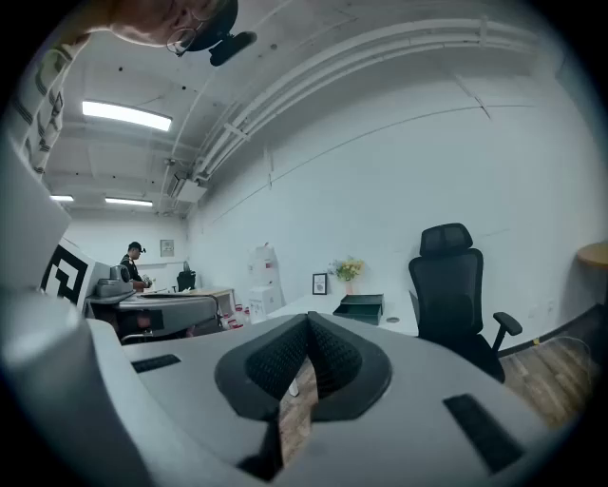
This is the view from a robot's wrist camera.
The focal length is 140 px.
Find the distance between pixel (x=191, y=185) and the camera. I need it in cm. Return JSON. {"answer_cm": 240.4}
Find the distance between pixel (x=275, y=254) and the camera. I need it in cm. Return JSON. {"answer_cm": 170.8}
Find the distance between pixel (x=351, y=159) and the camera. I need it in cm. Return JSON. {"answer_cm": 119.8}
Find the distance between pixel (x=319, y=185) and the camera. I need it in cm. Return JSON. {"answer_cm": 138.3}
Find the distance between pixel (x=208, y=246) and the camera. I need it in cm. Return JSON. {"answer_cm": 295.0}
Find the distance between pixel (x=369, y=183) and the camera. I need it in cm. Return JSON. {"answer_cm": 111.5}
